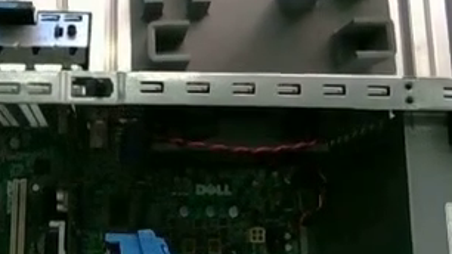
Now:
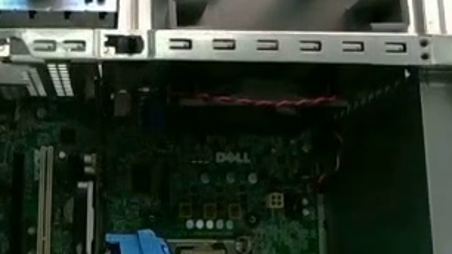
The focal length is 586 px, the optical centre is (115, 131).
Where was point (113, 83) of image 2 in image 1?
[87, 116]
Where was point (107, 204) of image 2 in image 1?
[81, 240]
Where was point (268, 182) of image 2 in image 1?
[249, 215]
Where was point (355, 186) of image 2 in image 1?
[338, 224]
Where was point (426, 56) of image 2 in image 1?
[410, 100]
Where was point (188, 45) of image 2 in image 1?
[160, 88]
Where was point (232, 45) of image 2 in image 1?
[206, 88]
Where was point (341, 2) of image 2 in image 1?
[327, 25]
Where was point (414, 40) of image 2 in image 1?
[398, 83]
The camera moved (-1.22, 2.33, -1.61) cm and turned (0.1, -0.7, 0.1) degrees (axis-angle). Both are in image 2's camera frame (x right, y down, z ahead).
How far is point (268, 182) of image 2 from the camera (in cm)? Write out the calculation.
Match in image 1: (249, 215)
Lens distortion: small
Without the rotation = (249, 215) rotated by (-0.1, 0.7, -0.1) degrees = (257, 216)
Parallax in y = 216 − 182 = 34 px
Pixels from centre = 216 − 131 = 85 px
Depth = (focal length × move down − pixels from centre × move ahead) ÷ parallax = (586 × 2.33 − 85 × (-1.61)) ÷ 34 = (1365.38 − (-136.85)) ÷ 34 = 1502.23 ÷ 34 = 44.2 cm
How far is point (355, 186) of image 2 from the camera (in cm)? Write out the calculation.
Match in image 1: (338, 224)
Lens distortion: small
Without the rotation = (338, 224) rotated by (-0.1, 0.7, -0.1) degrees = (346, 225)
Parallax in y = 225 − 186 = 39 px
Pixels from centre = 225 − 131 = 94 px
Depth = (focal length × move down − pixels from centre × move ahead) ÷ parallax = (586 × 2.33 − 94 × (-1.61)) ÷ 39 = (1365.38 − (-151.34)) ÷ 39 = 1516.72 ÷ 39 = 38.9 cm
